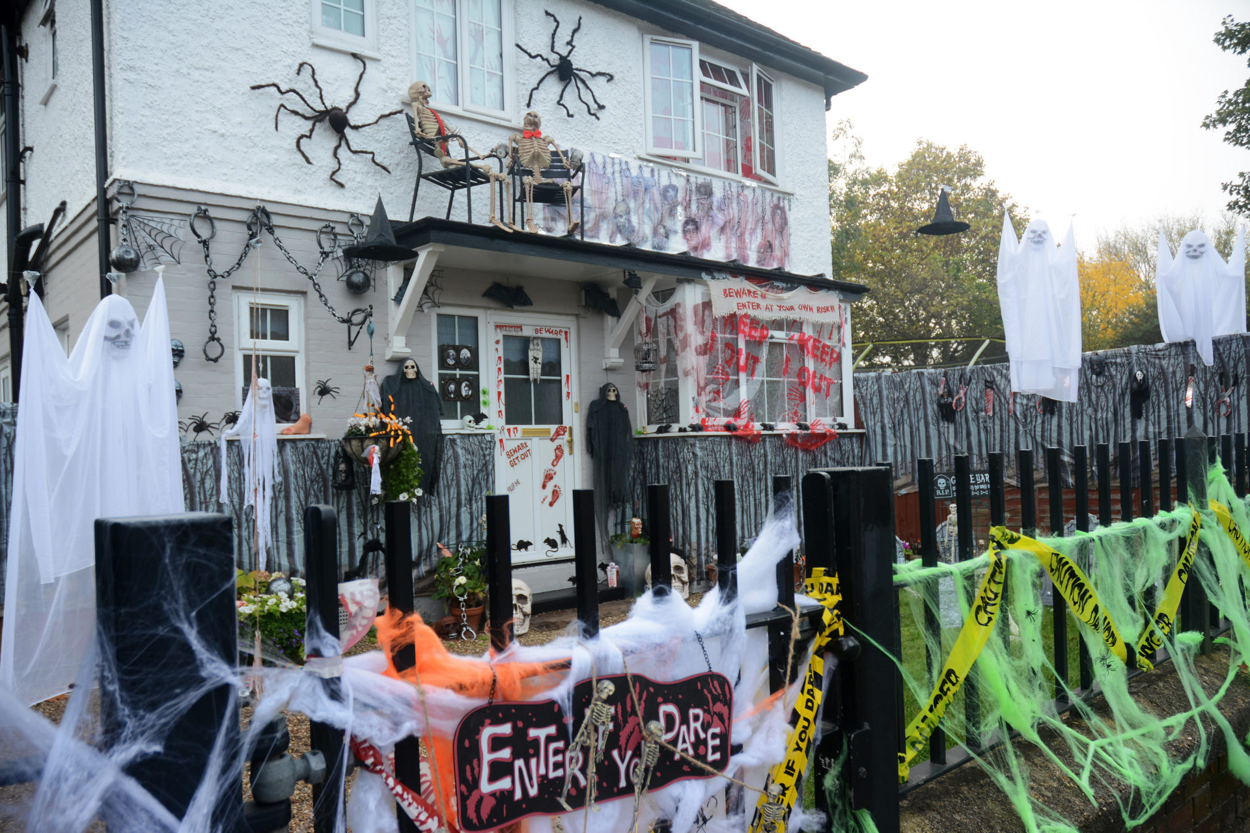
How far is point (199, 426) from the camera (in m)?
6.555
